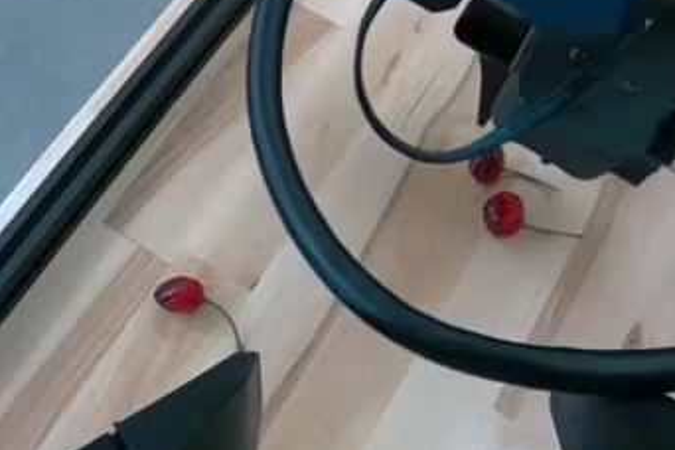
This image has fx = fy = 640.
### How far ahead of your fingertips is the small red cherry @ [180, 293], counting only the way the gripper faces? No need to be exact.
roughly 19 cm

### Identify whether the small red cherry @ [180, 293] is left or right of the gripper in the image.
left

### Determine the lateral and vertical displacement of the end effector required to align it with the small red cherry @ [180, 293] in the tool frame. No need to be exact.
9 cm left, then 6 cm down

